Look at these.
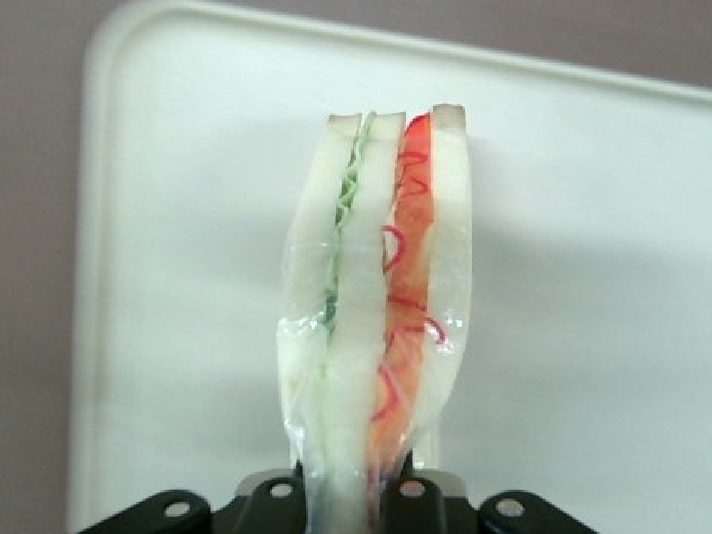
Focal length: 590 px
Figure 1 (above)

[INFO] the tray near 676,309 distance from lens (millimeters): 254
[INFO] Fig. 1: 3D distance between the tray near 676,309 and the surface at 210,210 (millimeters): 211
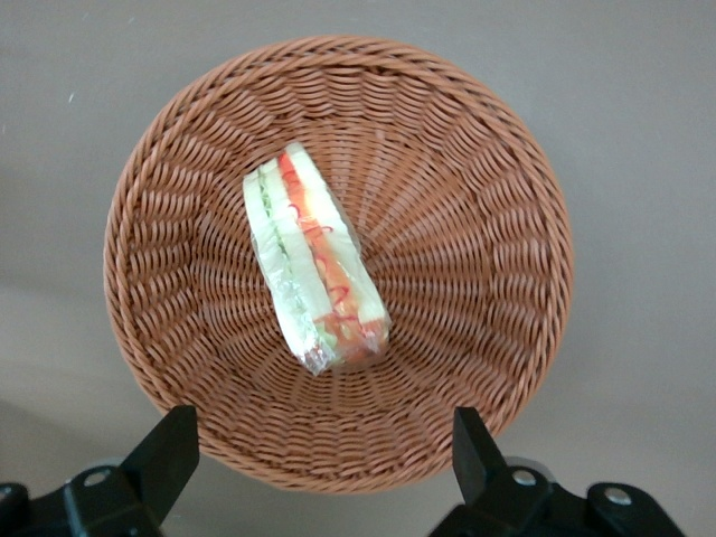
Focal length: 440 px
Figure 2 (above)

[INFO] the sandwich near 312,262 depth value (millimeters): 218
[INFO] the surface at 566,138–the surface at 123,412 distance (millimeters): 400
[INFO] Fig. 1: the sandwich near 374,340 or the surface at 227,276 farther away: surface at 227,276
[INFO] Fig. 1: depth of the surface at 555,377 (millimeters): 264
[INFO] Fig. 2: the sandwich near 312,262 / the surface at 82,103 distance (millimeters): 226
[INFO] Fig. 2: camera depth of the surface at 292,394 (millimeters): 327
